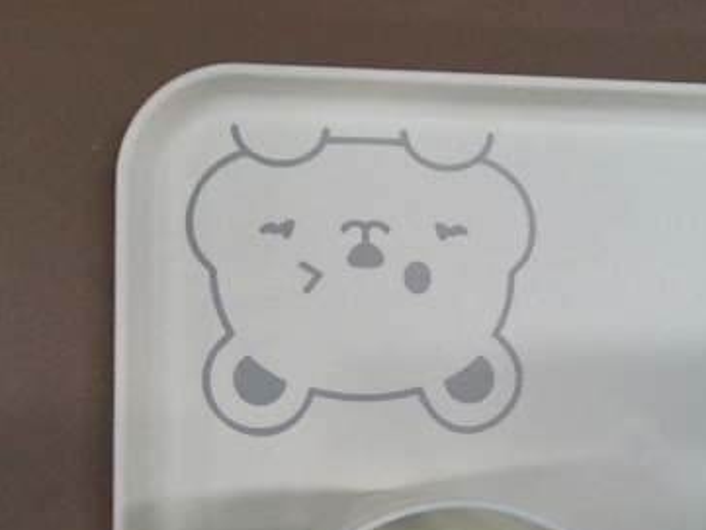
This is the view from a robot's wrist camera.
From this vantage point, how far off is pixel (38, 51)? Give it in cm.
~22.7 cm
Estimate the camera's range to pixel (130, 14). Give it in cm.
~23.2 cm
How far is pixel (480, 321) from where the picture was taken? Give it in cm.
~22.6 cm
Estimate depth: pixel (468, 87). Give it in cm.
~23.2 cm
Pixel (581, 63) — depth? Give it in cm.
~24.6 cm
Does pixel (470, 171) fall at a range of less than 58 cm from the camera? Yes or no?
Yes
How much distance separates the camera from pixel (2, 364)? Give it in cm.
~21.2 cm
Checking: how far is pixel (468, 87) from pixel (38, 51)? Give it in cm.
~12.6 cm
